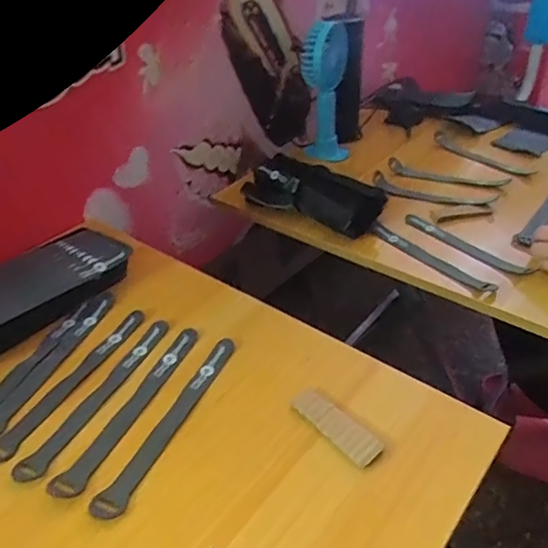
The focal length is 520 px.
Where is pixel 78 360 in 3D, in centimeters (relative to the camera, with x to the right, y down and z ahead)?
(-19.5, 8.7, 51.8)

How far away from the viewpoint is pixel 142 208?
79.7cm

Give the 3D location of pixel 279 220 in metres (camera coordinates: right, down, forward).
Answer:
(0.008, -0.080, 0.778)

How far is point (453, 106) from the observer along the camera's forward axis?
3.427 feet

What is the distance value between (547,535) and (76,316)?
89.5cm

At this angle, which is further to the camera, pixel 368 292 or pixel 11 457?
pixel 368 292

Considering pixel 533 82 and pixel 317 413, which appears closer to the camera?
pixel 317 413

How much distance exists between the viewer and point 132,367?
1.656 ft

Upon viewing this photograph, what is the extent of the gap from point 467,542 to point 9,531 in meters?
0.79

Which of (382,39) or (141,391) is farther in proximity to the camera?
(382,39)

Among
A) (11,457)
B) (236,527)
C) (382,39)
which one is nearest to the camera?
(236,527)

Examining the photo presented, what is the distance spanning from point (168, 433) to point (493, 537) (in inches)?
28.80

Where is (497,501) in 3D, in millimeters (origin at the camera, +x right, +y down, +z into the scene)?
(410, 417, 952)

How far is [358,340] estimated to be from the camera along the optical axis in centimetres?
116.4

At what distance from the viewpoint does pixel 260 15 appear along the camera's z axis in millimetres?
808

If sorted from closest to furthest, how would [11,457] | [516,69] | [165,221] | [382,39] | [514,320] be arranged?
1. [11,457]
2. [514,320]
3. [165,221]
4. [382,39]
5. [516,69]

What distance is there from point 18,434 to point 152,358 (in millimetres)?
132

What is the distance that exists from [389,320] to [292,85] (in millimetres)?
525

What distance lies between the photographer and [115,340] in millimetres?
539

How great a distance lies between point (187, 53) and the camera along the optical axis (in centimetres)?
80.0

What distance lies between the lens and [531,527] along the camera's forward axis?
93.1 centimetres

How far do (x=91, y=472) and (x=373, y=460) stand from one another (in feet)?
0.73

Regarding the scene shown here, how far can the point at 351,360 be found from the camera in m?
0.49
